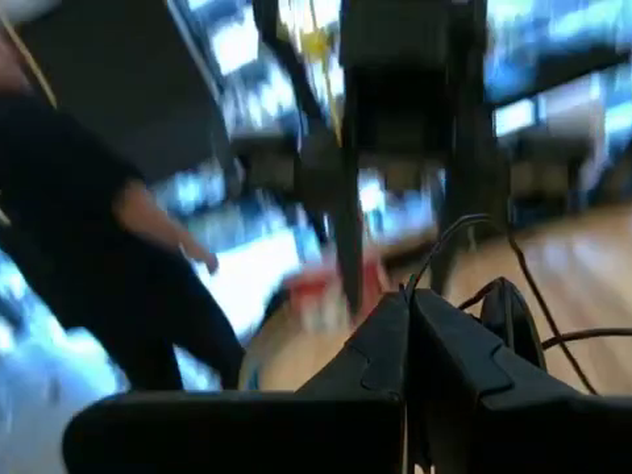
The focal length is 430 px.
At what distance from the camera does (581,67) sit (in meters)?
0.798

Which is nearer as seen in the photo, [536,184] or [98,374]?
[536,184]

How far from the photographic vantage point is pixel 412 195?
23.4cm

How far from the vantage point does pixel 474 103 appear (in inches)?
8.06

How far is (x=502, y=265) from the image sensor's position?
0.524 meters

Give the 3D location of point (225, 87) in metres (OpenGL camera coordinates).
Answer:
(-0.637, 1.075, -3.152)

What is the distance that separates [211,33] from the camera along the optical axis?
3062 millimetres

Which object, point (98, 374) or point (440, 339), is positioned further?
point (98, 374)

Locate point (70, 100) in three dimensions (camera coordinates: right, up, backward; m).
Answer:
(-1.670, 0.934, -3.099)

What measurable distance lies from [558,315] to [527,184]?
0.254 m

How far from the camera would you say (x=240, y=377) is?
1.762 feet

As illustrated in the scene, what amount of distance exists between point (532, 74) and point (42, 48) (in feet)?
10.635

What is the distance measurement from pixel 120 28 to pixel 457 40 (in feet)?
11.123

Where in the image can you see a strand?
(527, 274)

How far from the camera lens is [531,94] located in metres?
0.827

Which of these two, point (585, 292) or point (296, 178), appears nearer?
point (296, 178)

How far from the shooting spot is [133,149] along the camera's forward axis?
3.215 metres

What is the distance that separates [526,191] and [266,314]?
50.1 centimetres
